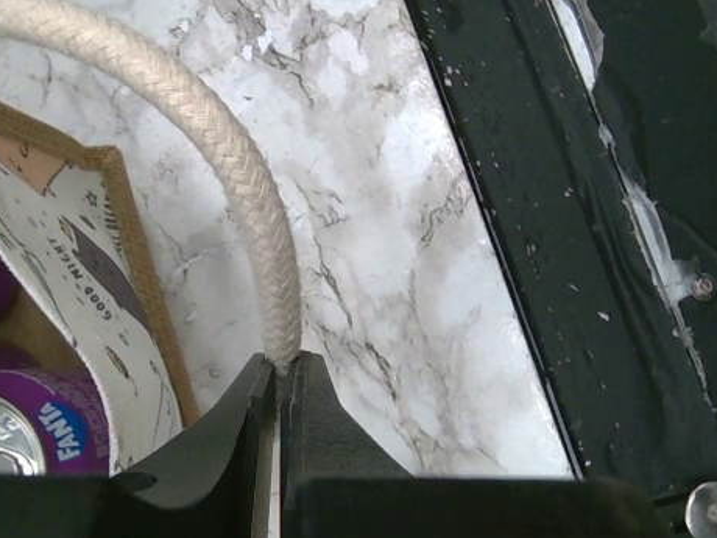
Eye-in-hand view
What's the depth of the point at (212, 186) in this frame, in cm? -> 31 cm.
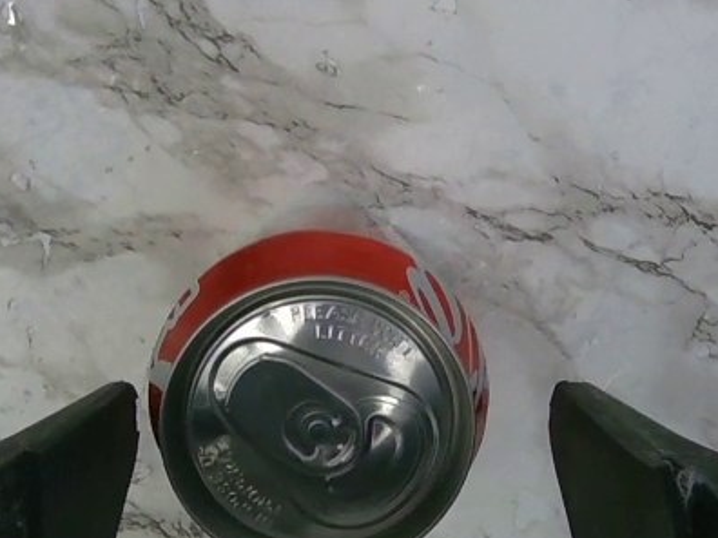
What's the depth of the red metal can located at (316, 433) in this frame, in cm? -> 12 cm.
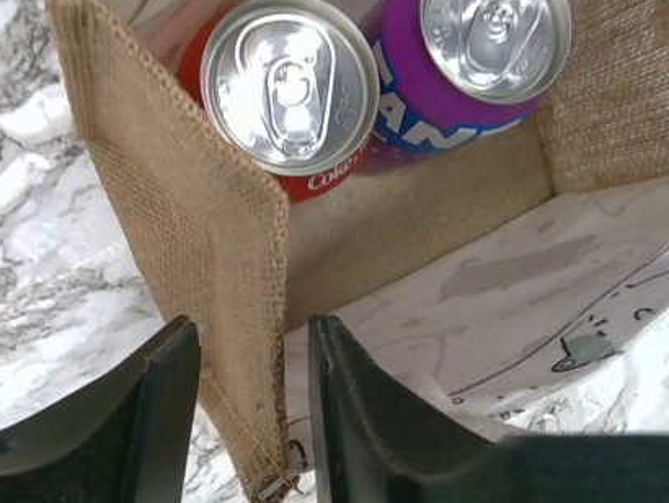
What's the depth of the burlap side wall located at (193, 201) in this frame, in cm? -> 18 cm.
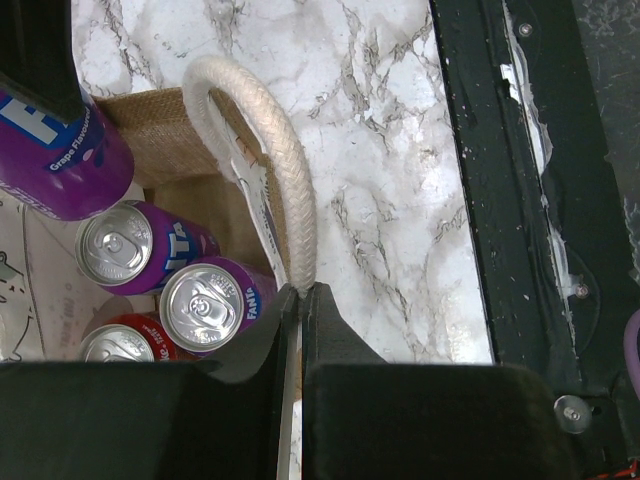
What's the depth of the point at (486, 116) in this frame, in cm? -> 35 cm.
